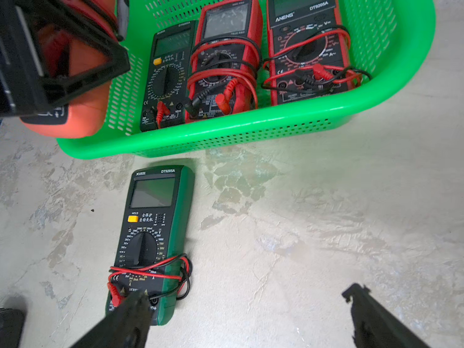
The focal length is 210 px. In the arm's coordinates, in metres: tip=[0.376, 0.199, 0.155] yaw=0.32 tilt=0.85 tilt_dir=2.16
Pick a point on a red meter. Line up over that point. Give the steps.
Red meter: at (226, 57)
Going straight down, the gripper lands at: (286, 282)
Error right in the image ~ -0.051 m
Error up in the image ~ 0.231 m
Image right, in the arm's axes = (cos(yaw), sin(yaw)) = (cos(0.32), sin(0.32)) = (0.949, 0.315)
Image up, in the arm's axes = (-sin(yaw), cos(yaw)) = (-0.315, 0.949)
Move = error right * image right + error up * image up = -0.051 * (0.949, 0.315) + 0.231 * (-0.315, 0.949) = (-0.121, 0.203) m
Target = tip + move = (0.376, 0.199) + (-0.121, 0.203) = (0.255, 0.402) m
Distance to move = sqrt((-0.121)**2 + 0.203**2) = 0.236 m
Lined up before moving (within 0.02 m)? 0.236 >= 0.02, so no
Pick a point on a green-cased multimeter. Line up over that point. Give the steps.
Green-cased multimeter: at (162, 186)
Going straight down, the gripper lands at: (286, 282)
Error right in the image ~ -0.149 m
Error up in the image ~ 0.103 m
Image right, in the arm's axes = (cos(yaw), sin(yaw)) = (cos(0.32), sin(0.32)) = (0.949, 0.315)
Image up, in the arm's axes = (-sin(yaw), cos(yaw)) = (-0.315, 0.949)
Move = error right * image right + error up * image up = -0.149 * (0.949, 0.315) + 0.103 * (-0.315, 0.949) = (-0.174, 0.051) m
Target = tip + move = (0.376, 0.199) + (-0.174, 0.051) = (0.202, 0.250) m
Distance to move = sqrt((-0.174)**2 + 0.051**2) = 0.181 m
Lined up before moving (within 0.02 m)? 0.181 >= 0.02, so no
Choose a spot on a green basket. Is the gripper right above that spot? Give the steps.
Green basket: at (391, 27)
Going straight down, the gripper lands at: (286, 282)
Error right in the image ~ 0.107 m
Error up in the image ~ 0.189 m
Image right, in the arm's axes = (cos(yaw), sin(yaw)) = (cos(0.32), sin(0.32)) = (0.949, 0.315)
Image up, in the arm's axes = (-sin(yaw), cos(yaw)) = (-0.315, 0.949)
Move = error right * image right + error up * image up = 0.107 * (0.949, 0.315) + 0.189 * (-0.315, 0.949) = (0.042, 0.213) m
Target = tip + move = (0.376, 0.199) + (0.042, 0.213) = (0.418, 0.412) m
Distance to move = sqrt(0.042**2 + 0.213**2) = 0.217 m
Lined up (within 0.02 m)? 0.217 >= 0.02, so no
